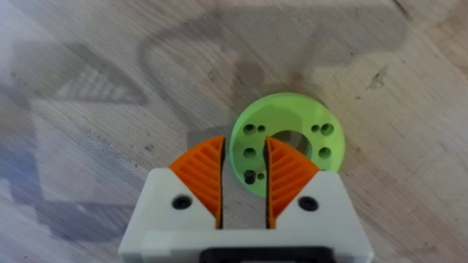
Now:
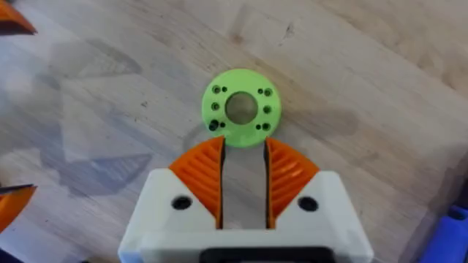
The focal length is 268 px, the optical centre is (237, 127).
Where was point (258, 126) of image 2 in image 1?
hidden
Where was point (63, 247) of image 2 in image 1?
out of view
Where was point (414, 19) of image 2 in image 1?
out of view
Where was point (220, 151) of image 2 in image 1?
on the gripper
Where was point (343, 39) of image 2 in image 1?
[451, 104]
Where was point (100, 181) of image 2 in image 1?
[89, 226]
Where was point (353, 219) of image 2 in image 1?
on the gripper
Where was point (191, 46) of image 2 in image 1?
[225, 78]
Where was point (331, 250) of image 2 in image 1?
on the gripper
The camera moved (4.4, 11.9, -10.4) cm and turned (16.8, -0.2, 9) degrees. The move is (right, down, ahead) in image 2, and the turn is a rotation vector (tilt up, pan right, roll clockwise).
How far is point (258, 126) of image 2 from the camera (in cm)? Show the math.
In image 1: hidden, so can't triangulate
Estimated depth ≈ 30.1 cm
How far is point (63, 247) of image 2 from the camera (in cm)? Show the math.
In image 1: out of view, so can't triangulate
Estimated depth ≈ 31.9 cm
